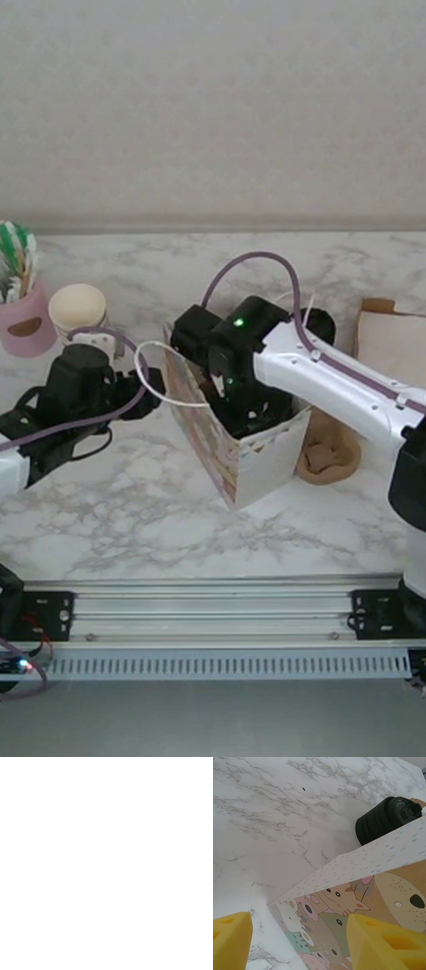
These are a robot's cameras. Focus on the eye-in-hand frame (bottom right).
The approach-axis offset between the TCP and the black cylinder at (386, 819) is 0.233 metres.
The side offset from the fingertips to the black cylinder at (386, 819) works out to 0.142 metres right.
